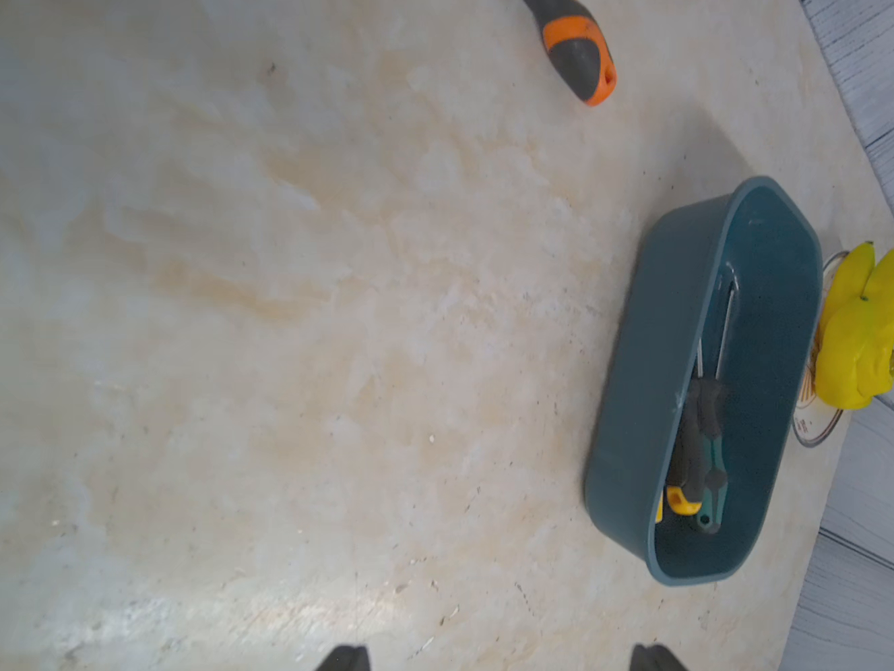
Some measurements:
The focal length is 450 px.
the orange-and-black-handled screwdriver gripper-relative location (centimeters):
right 4.6; up 13.2; forward 21.3
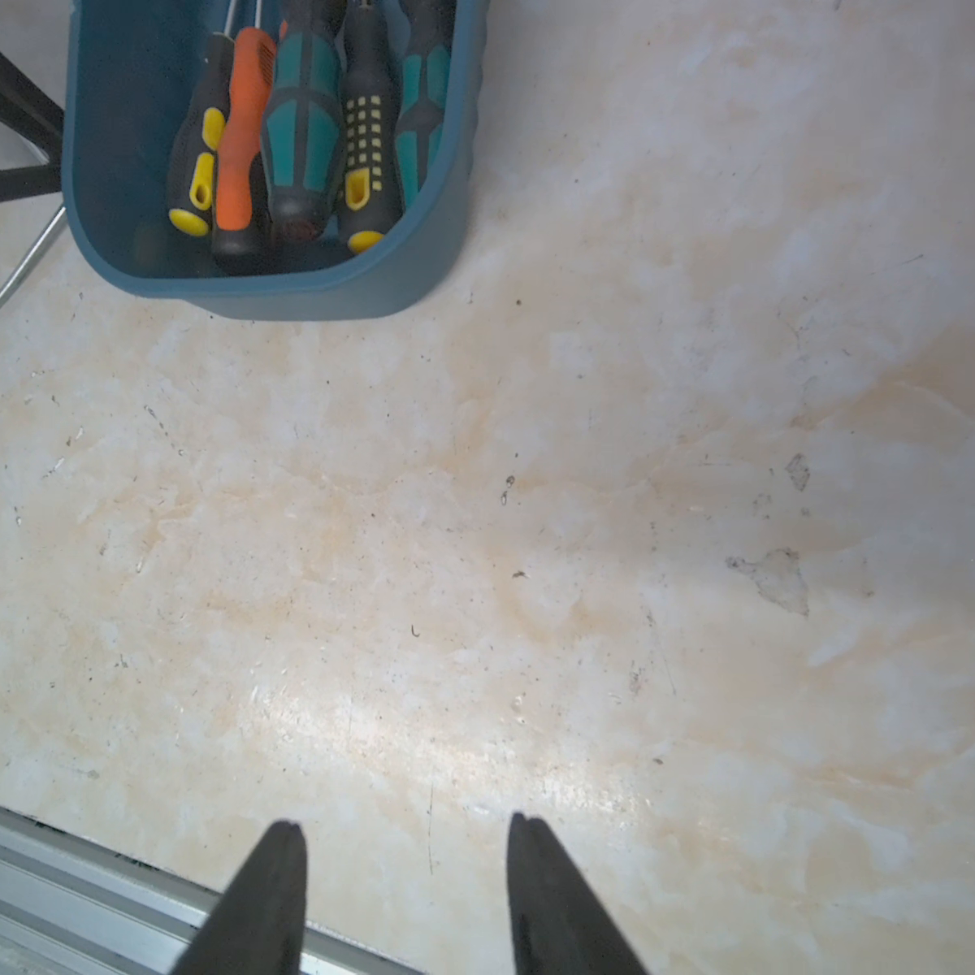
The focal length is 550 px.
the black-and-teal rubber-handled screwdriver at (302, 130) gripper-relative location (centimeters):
left 4.0; up 11.6; forward 16.9
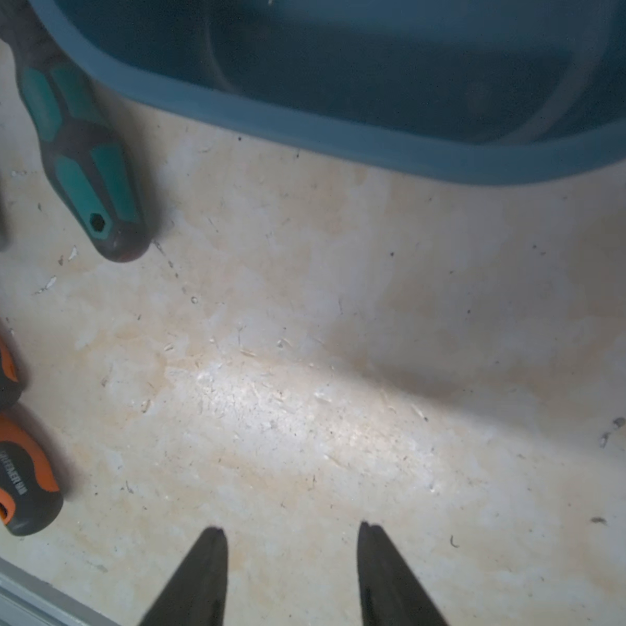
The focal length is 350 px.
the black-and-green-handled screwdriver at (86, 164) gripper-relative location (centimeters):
left 7.6; up 8.2; forward 7.6
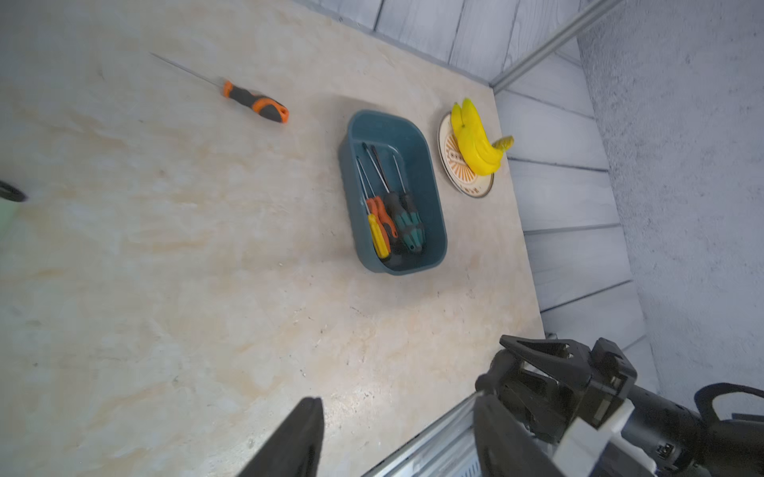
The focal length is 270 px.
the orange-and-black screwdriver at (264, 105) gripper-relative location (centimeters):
left 17.0; up 9.0; forward 34.2
